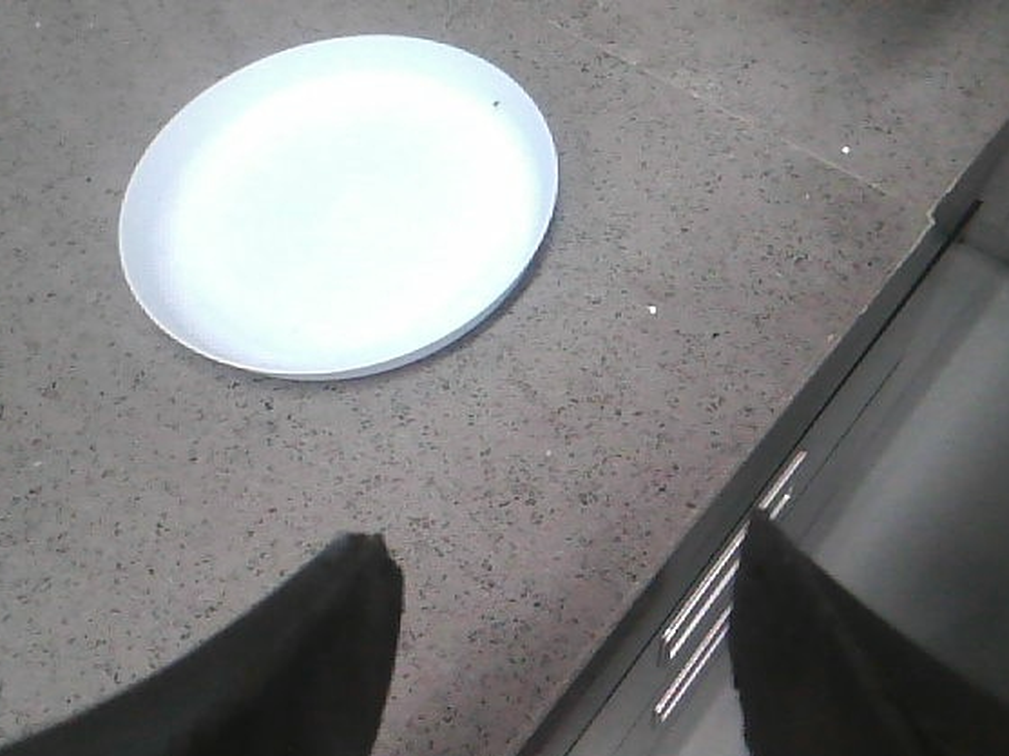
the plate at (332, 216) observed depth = 38.9 centimetres
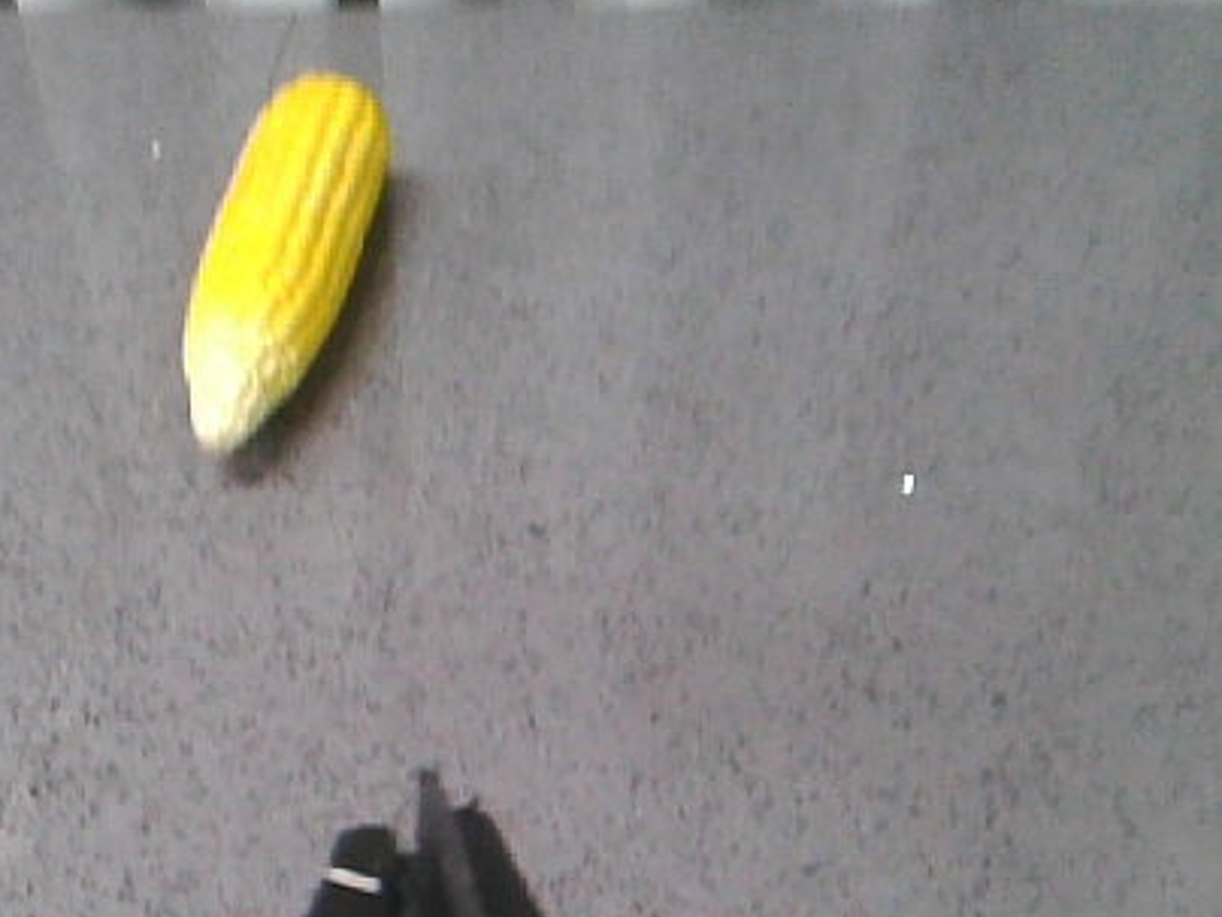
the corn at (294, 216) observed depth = 46.7 centimetres
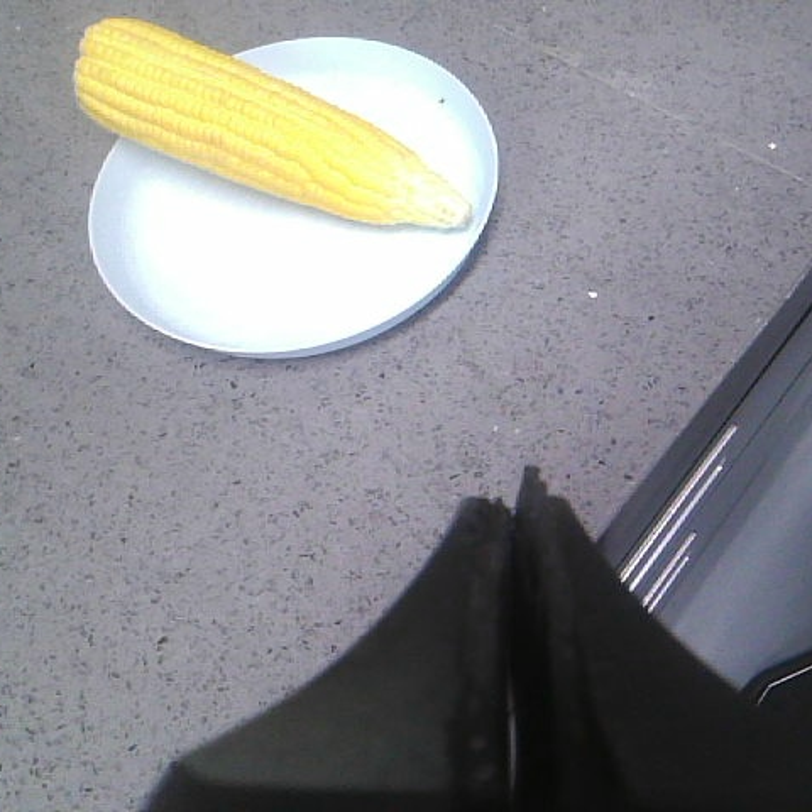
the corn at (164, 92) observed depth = 35.4 centimetres
